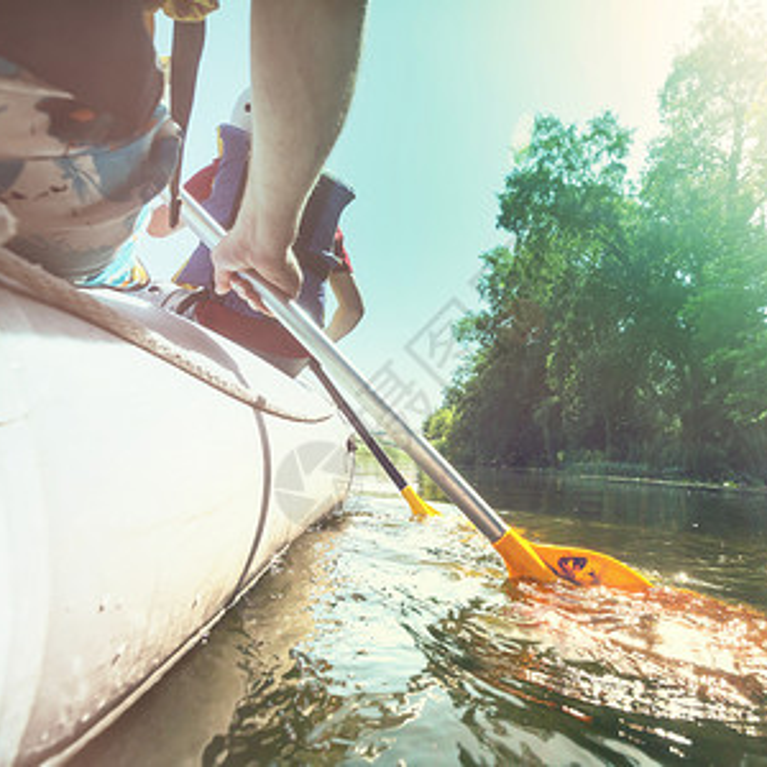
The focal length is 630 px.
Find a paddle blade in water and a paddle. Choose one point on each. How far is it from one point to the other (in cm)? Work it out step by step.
Paddle blade in water: pixel (591, 568), depth ≈ 117.9 cm
Paddle: pixel (423, 451), depth ≈ 115.7 cm
Offset in the image plane ≈ 38.8 cm
Depth offset = 117.9 − 115.7 = 2.2 cm
Straight-line distance = √(offset in the image plane² + depth offset²) = √(38.8² + 2.2²) = 38.9 cm
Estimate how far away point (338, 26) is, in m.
0.567
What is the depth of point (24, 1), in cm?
51.3
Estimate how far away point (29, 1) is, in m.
0.515
